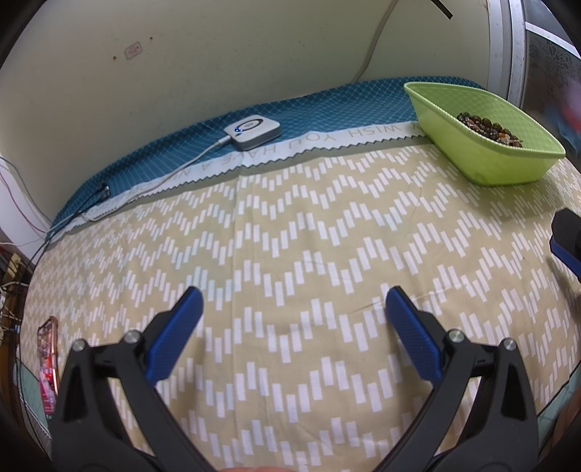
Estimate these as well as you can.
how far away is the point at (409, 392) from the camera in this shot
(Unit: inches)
3.0
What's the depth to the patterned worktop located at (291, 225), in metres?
0.161
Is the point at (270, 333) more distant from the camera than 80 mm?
yes
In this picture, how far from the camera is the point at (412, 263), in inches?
4.8
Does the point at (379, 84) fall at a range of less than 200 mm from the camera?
no
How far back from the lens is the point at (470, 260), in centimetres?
11.0
